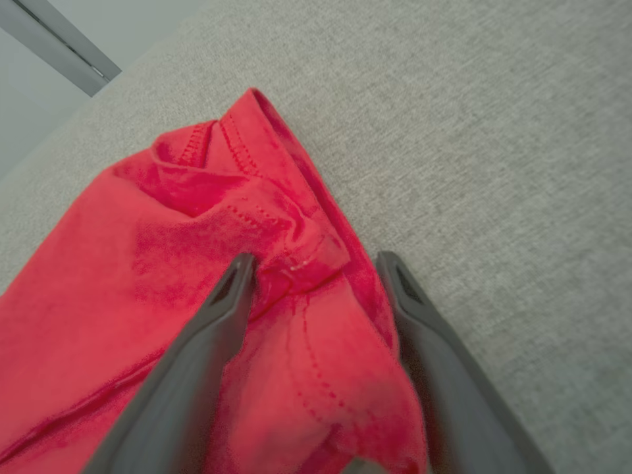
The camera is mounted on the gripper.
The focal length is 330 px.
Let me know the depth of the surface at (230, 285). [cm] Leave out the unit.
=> 9.4
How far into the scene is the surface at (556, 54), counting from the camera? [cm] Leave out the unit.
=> 10.5
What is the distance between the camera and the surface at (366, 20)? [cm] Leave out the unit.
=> 14.8
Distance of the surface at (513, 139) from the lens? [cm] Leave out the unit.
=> 9.9
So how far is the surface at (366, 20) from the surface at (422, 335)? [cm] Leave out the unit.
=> 14.2
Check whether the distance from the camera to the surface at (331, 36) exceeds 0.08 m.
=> Yes.
